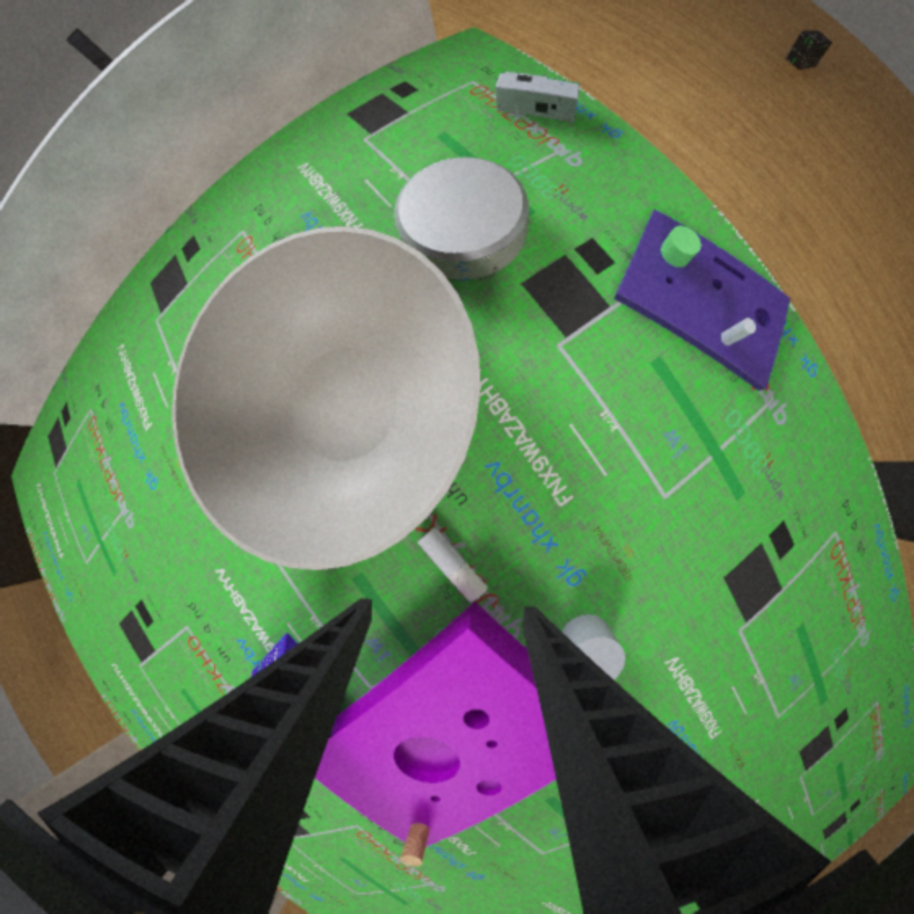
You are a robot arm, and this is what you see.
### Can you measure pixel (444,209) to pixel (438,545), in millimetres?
205

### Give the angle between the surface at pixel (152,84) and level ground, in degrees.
90

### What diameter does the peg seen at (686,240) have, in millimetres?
21

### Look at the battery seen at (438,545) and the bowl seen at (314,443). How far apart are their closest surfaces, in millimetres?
26

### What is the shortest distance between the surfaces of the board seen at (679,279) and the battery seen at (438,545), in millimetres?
186

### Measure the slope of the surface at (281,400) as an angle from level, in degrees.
13

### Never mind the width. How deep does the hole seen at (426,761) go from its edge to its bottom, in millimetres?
12

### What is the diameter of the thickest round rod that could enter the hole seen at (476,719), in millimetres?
16

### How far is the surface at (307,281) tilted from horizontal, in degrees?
57

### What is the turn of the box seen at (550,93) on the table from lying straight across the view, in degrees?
13

